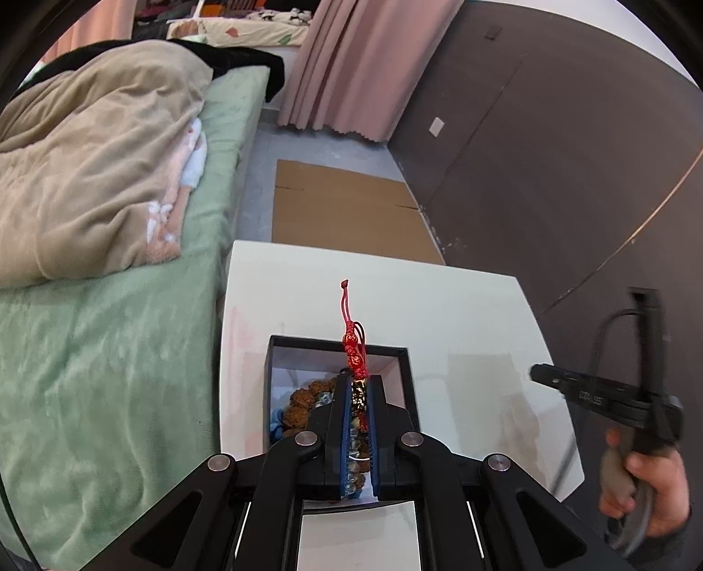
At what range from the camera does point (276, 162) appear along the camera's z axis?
1220mm

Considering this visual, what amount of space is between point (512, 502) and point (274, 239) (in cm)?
95.1

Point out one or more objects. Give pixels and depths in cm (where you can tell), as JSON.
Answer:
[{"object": "green sheet", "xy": [102, 359]}, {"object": "white table", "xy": [469, 322], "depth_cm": 33.8}, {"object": "open black jewelry box", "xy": [407, 380], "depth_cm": 20.0}, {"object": "red cord bracelet", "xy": [353, 349]}, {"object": "dark wall", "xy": [561, 152], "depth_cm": 61.1}, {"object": "beige blanket", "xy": [89, 166]}]

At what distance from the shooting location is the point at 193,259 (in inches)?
10.57

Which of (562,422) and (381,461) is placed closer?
(381,461)

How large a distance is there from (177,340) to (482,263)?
3.196 ft

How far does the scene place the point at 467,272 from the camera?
1.302ft

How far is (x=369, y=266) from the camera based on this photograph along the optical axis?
1.102 ft

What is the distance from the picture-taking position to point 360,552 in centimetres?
14.6

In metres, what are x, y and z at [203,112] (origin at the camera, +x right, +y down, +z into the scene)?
(-0.330, -0.398, 0.483)

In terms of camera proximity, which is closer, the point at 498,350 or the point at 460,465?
the point at 460,465

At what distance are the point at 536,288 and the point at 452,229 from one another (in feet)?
1.569

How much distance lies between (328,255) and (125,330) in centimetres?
23.4

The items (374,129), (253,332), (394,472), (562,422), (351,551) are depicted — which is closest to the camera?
(394,472)

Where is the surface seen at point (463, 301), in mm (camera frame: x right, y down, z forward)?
(149, 19, 356)

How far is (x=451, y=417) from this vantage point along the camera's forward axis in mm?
250

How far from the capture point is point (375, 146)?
65.89 inches

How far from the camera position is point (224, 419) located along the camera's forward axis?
185 millimetres
